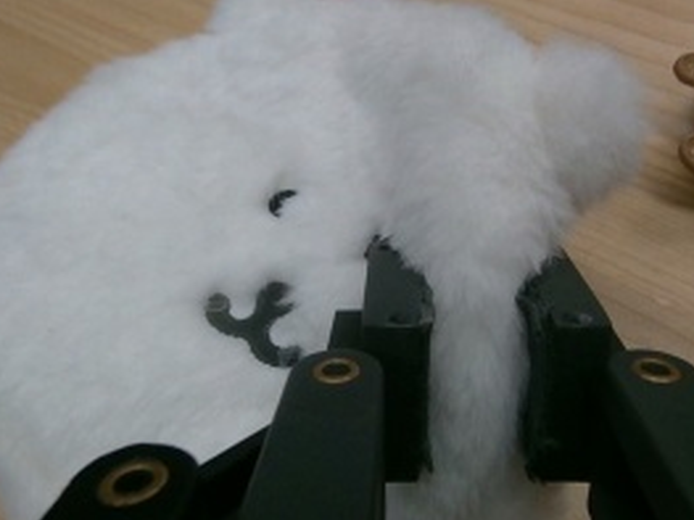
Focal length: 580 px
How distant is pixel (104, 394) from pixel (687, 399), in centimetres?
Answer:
8.0 centimetres
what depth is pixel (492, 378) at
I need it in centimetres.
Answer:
7.7 centimetres
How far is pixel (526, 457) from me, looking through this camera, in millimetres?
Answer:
77 millimetres
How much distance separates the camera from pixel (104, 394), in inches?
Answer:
3.6 inches
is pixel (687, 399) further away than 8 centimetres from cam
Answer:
no
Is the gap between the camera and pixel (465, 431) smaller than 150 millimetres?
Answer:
yes
